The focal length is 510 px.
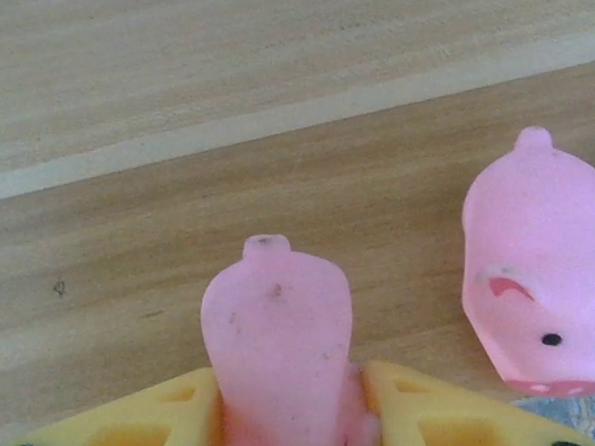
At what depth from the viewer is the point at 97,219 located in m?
0.13

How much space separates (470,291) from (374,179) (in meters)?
0.04

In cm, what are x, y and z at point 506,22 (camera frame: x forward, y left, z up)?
(14.9, -6.2, 5.9)

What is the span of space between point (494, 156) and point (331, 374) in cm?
7.9

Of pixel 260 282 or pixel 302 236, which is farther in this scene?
pixel 302 236

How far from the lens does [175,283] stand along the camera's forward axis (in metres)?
0.12

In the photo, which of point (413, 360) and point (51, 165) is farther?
point (51, 165)

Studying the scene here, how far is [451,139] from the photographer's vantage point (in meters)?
0.13

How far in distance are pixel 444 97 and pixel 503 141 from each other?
20 mm

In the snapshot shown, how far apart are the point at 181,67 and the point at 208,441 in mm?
116

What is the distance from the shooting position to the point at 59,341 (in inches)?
4.73

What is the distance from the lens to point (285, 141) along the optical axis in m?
0.14

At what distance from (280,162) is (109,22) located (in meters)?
0.09

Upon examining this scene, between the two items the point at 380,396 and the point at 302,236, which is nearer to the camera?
the point at 380,396

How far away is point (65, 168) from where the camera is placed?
0.469 ft

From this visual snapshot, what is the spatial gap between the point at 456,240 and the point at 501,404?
51 millimetres

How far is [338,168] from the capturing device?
0.436ft

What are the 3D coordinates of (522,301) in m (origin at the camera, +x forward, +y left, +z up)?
(0.089, -0.038, -0.013)

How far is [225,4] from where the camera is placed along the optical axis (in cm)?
16.6

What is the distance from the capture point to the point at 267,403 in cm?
7.6

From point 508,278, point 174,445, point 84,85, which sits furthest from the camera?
point 84,85

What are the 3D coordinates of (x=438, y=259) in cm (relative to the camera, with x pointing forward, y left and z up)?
(11.9, -3.2, -0.8)

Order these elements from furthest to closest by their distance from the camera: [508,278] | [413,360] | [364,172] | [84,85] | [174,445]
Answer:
[84,85], [364,172], [413,360], [508,278], [174,445]
